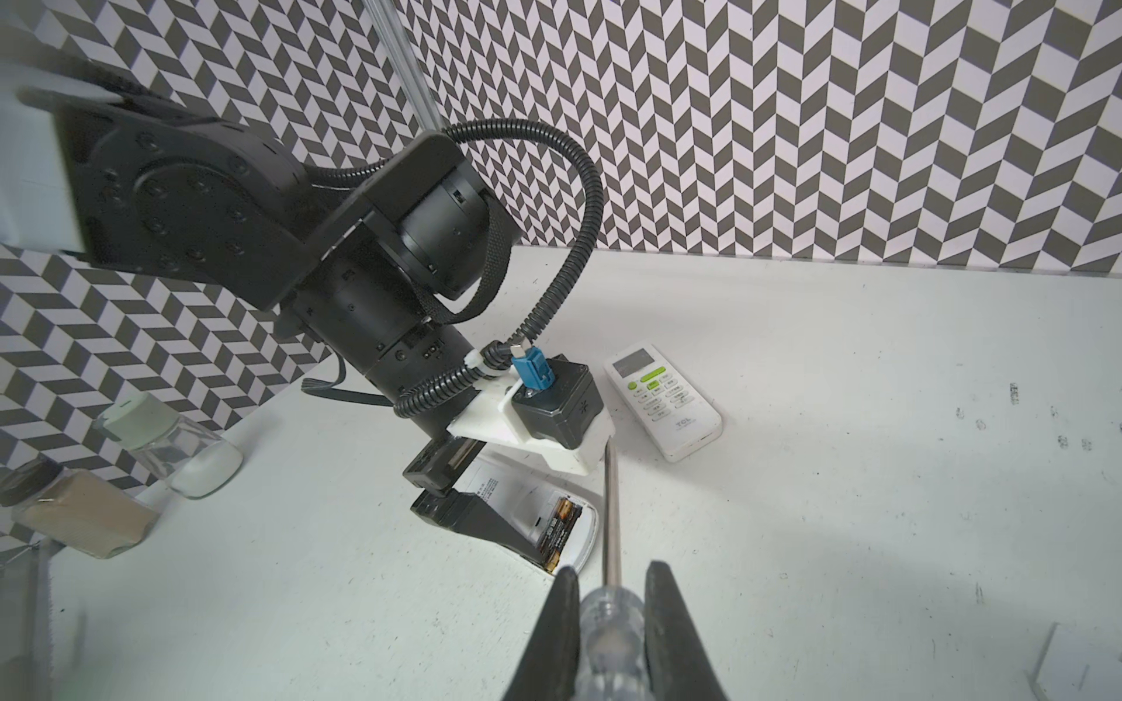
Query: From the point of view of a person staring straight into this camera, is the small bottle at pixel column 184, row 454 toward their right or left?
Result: Right
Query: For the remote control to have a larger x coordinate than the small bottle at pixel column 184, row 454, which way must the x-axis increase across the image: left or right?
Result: Right
